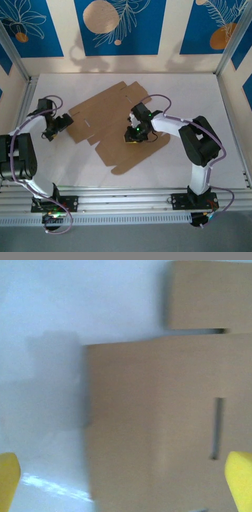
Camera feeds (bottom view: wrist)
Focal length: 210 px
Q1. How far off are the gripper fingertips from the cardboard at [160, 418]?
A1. Close to 76 millimetres.

